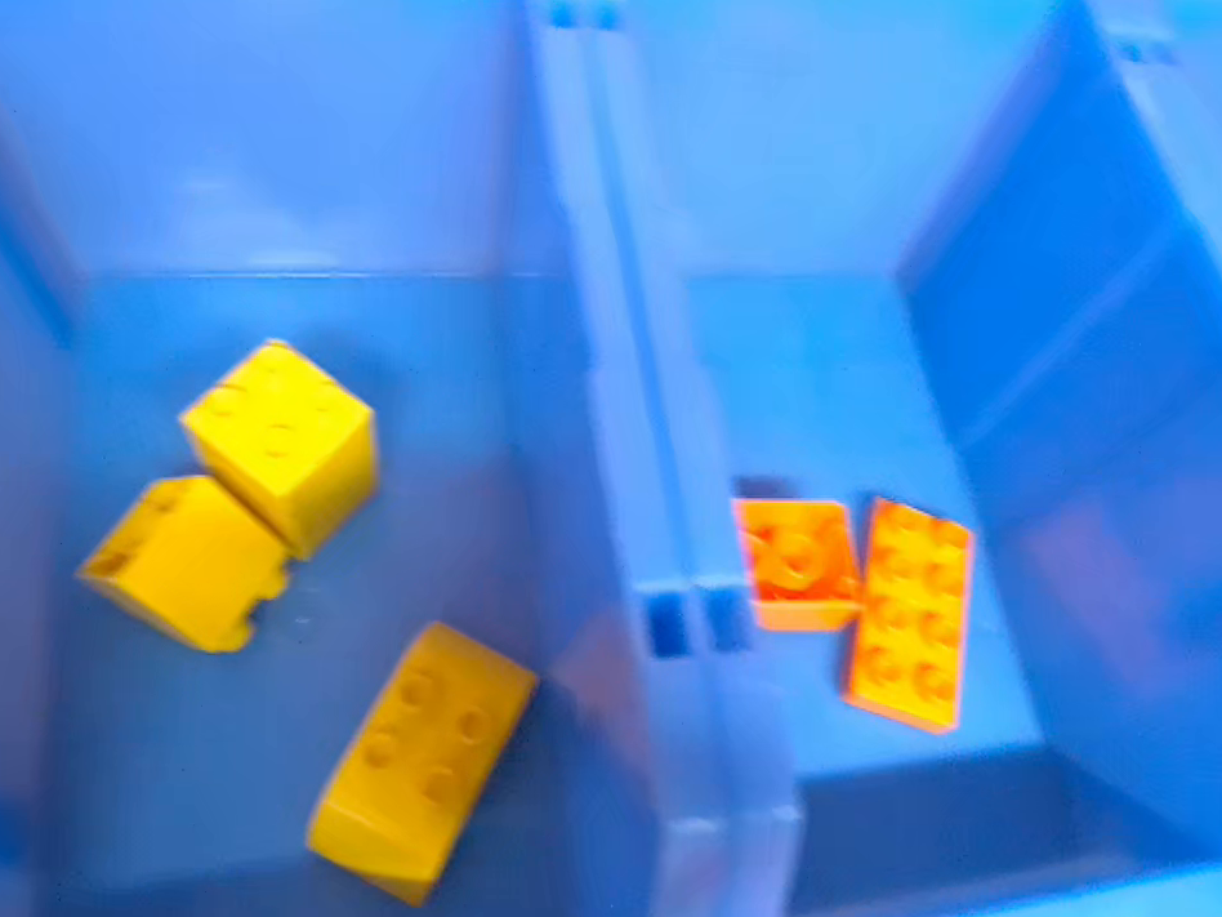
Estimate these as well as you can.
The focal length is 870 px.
Between the yellow lego near <404, 789> and the orange brick near <910, 635>, which would max() with key set to pixel x return, the yellow lego near <404, 789> or the orange brick near <910, 635>? the orange brick
Suppose the left side of the image were blacked out. Would the orange brick near <910, 635> be hidden? no
If the yellow brick near <188, 559> and the yellow lego near <404, 789> were both pushed leftward across the camera's view, which of the yellow lego near <404, 789> or the yellow brick near <188, 559> would be in the lead? the yellow brick
Taking the top-left corner as the origin, which would have the minimum y pixel coordinate, the orange brick near <910, 635> or the yellow lego near <404, 789>? the orange brick
